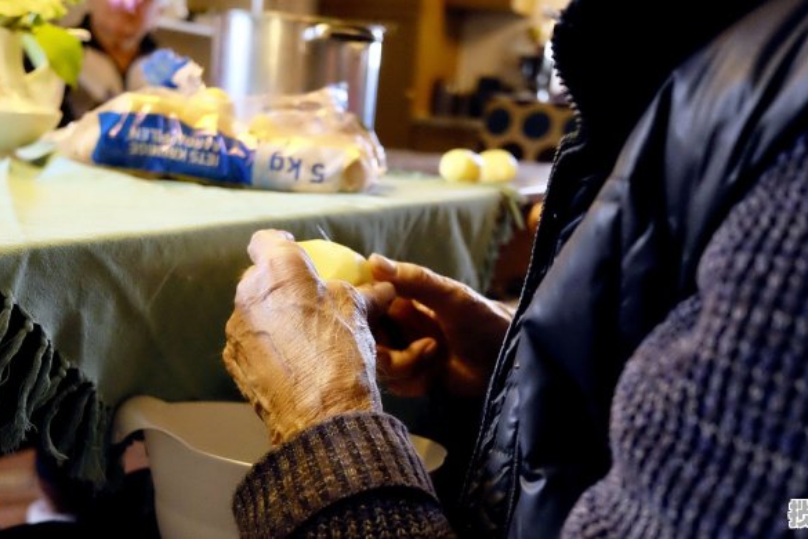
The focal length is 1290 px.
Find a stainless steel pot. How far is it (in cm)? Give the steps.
Position in the image: (297, 55)
Edge pixels: (213, 46), (379, 67)
Apparent span = sqrt((379 - 213)^2 + (67 - 46)^2) = 167 px
Real span: about 24.6 cm
Distance = focal length * real span / apparent span = 1290 * 24.6 / 167 = 190.0 cm
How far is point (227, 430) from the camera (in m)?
1.181
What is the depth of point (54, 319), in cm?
101.7
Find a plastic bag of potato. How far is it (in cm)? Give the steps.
Position in the image: (229, 140)
Edge pixels: (66, 129), (381, 151)
Apparent span = sqrt((381 - 66)^2 + (151 - 129)^2) = 316 px
Real span: about 35.1 cm
Distance = focal length * real span / apparent span = 1290 * 35.1 / 316 = 143.3 cm
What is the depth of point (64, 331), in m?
1.029
